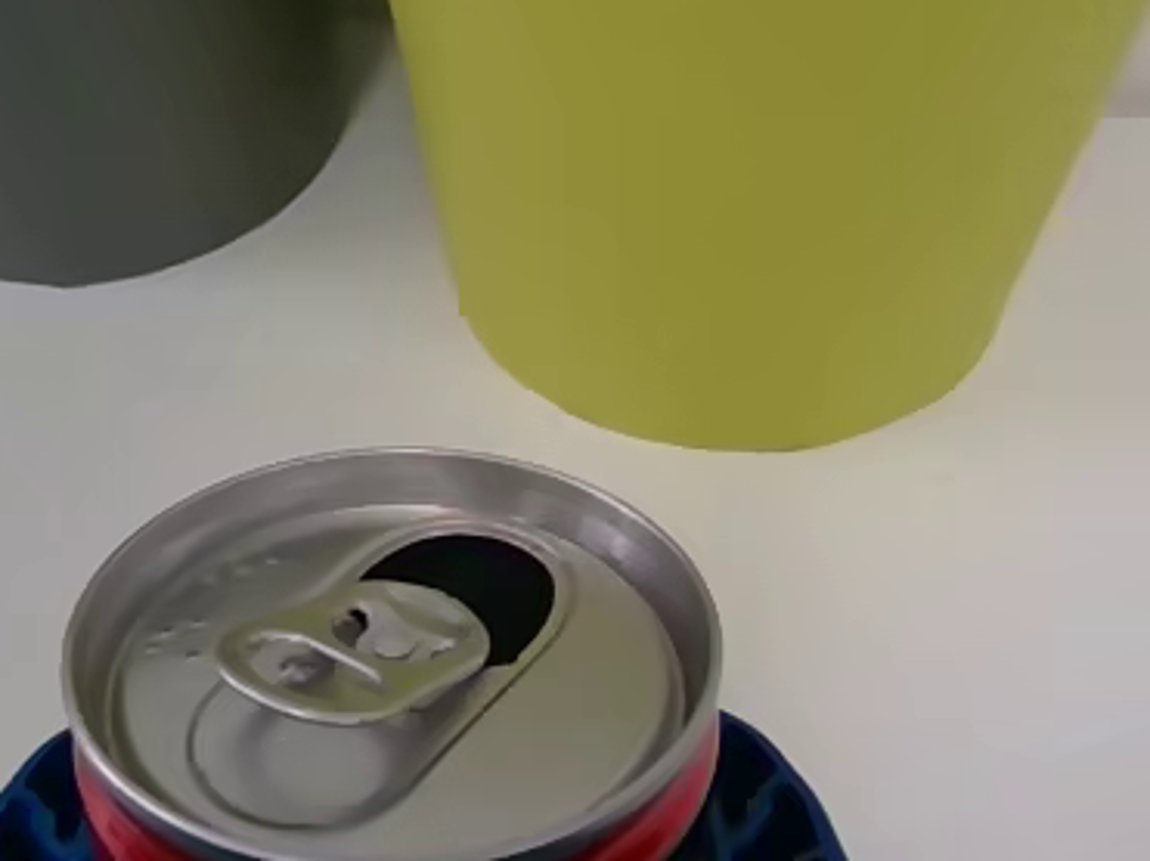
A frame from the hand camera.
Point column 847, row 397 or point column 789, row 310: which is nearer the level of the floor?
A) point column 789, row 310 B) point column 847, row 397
B

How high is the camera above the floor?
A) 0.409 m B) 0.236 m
B

